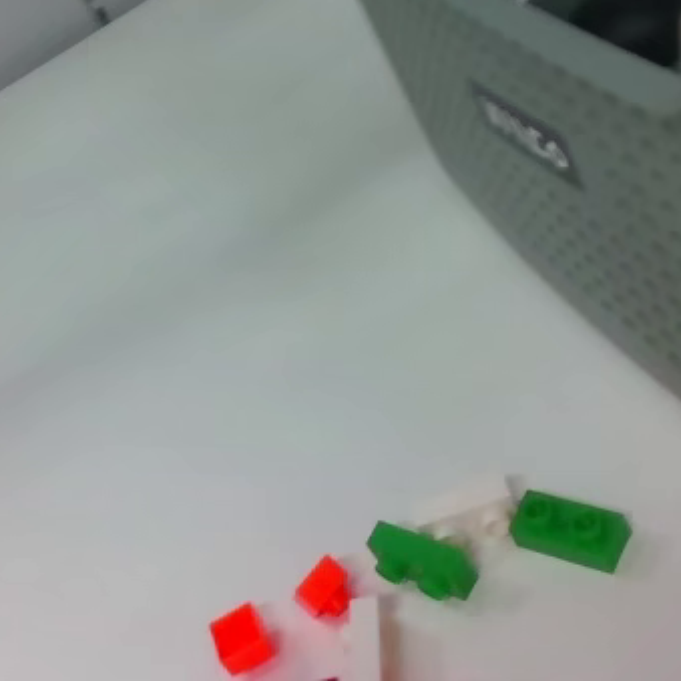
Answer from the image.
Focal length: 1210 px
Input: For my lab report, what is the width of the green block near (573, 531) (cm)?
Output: 1.7 centimeters
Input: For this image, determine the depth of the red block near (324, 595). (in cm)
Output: 38.1 centimeters
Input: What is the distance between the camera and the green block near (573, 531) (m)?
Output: 0.360 meters
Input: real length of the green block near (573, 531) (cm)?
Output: 3.2 centimeters
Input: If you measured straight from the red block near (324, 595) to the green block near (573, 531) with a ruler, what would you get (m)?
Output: 0.079 meters
